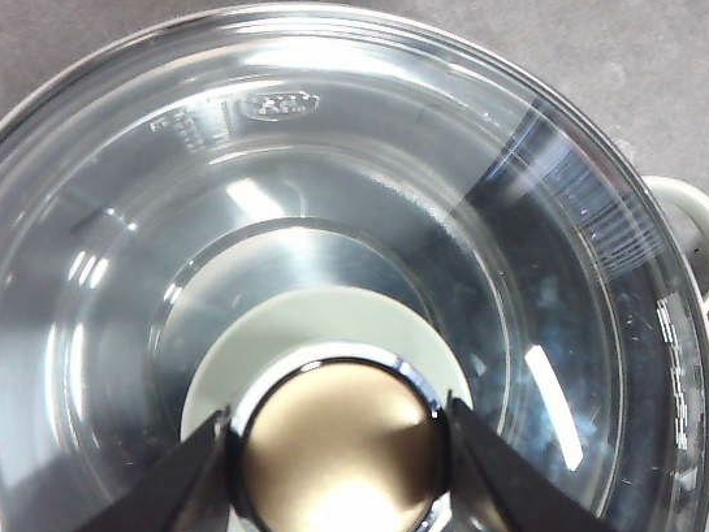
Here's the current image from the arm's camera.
### How far is the spot at <340, 489> away from the spot at <142, 450>? (Unit: centimeters)
16.5 centimeters

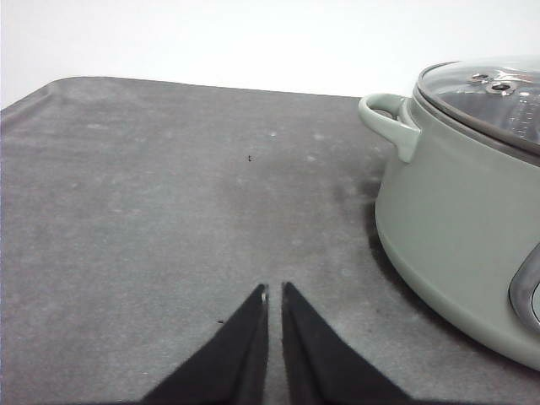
### How far is the spot at <474, 34> away from the spot at <110, 51>? (Unit: centimeters)
63.9 centimeters

